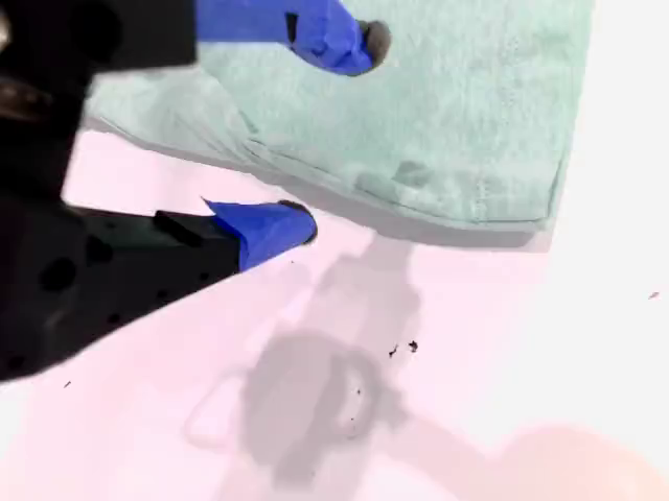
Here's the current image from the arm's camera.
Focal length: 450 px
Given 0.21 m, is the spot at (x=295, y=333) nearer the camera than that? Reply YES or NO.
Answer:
YES.
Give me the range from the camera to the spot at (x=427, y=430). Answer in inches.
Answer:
Depth: 5.1 in.
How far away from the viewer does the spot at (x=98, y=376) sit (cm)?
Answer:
Looks like 21.2 cm.
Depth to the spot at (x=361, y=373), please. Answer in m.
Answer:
It's roughly 0.145 m from the lens.
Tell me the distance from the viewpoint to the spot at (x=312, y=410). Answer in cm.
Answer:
About 15.2 cm.
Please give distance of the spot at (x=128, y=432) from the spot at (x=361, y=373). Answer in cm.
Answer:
It comes to 11.7 cm.
